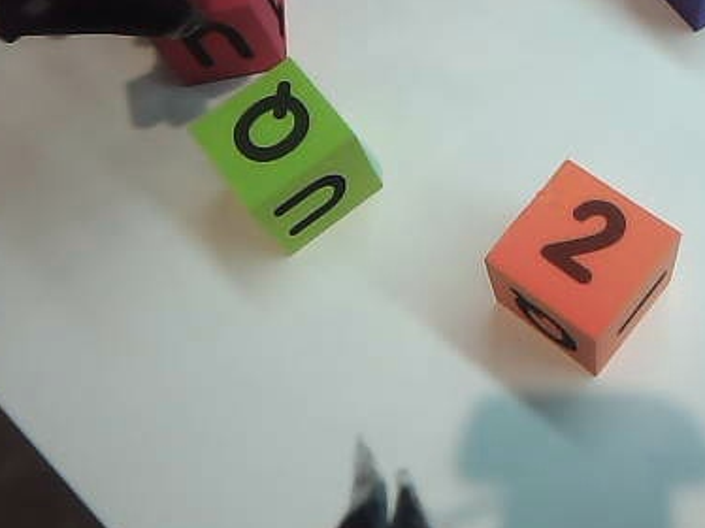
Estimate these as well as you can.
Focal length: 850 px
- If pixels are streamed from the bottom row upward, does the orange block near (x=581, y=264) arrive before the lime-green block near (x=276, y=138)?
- Yes
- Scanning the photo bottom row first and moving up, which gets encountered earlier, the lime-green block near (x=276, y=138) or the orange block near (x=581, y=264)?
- The orange block
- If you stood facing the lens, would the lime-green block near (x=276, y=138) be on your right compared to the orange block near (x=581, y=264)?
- Yes
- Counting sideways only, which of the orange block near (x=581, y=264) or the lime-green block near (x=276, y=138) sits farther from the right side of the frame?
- The lime-green block
